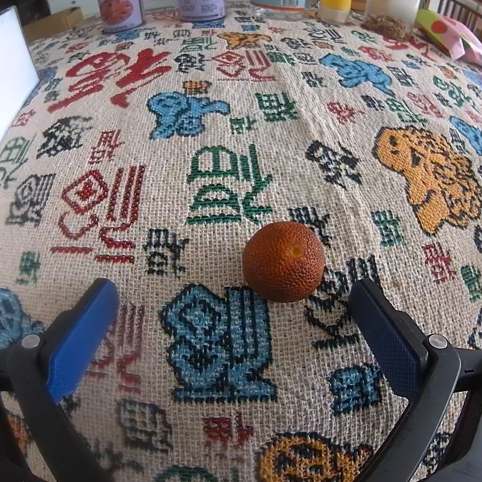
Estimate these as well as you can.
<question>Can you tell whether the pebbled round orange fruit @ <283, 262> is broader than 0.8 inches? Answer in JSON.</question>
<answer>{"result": true}</answer>
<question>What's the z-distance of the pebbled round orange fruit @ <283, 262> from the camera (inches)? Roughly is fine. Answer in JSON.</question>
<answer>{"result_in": 4}</answer>
